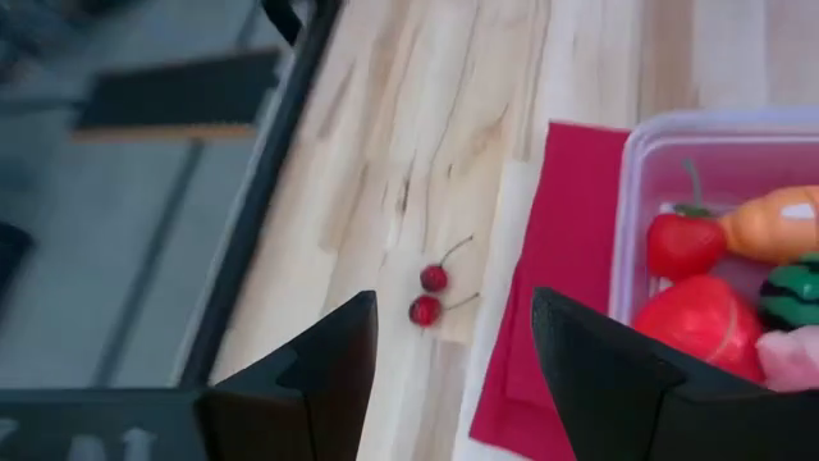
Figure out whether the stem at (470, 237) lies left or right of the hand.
right
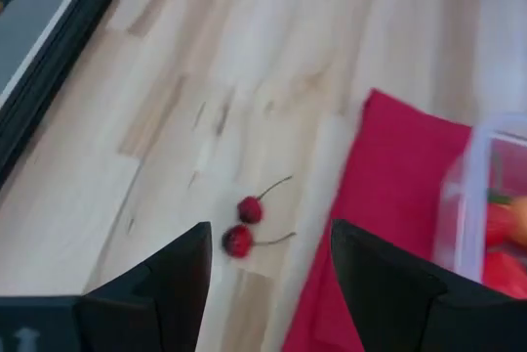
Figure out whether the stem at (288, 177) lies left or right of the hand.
right
